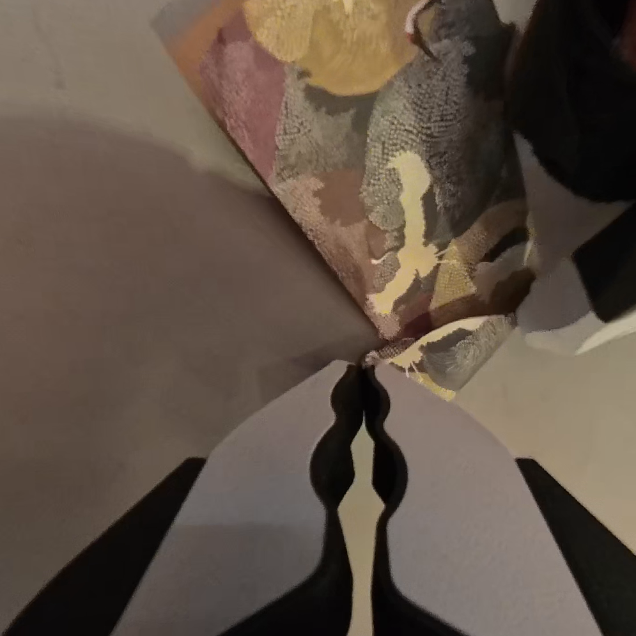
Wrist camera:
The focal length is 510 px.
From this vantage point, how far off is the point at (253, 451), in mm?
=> 93 mm
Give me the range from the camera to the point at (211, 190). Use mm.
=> 119 mm
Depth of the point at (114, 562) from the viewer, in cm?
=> 7.1 cm
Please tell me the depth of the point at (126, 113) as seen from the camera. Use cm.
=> 11.1 cm
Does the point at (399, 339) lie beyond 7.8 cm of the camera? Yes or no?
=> yes
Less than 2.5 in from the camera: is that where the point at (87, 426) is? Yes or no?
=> no
